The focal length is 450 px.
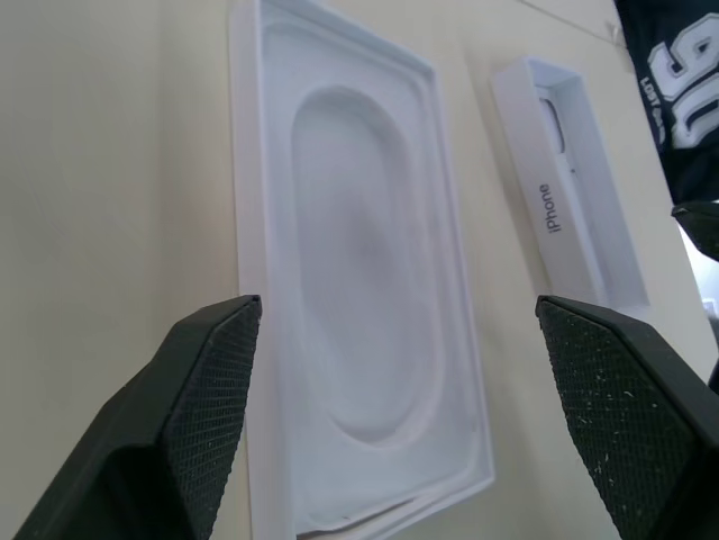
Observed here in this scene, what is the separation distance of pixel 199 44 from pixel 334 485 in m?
0.150

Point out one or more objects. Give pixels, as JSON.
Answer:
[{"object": "insert", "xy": [360, 326]}]

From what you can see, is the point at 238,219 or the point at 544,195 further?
the point at 544,195

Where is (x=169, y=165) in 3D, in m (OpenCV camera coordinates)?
(-0.057, -0.032, 0.133)

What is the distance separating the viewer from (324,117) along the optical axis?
0.567 ft

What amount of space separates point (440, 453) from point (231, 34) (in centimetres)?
17.2

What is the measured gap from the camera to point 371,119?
0.623ft

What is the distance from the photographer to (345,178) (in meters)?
0.176

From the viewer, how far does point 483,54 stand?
0.982 ft

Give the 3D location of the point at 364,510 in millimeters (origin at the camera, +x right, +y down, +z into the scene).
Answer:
(1, 74, 137)

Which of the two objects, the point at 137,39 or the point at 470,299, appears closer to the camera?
the point at 137,39

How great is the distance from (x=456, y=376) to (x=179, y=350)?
139 mm

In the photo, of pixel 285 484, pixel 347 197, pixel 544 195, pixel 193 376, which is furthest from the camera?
pixel 544 195

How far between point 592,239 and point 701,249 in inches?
6.15

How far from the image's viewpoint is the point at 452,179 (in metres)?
0.207

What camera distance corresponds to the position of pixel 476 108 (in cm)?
27.7

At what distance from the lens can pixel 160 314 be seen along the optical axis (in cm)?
12.1

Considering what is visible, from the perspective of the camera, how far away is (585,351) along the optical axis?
0.081m
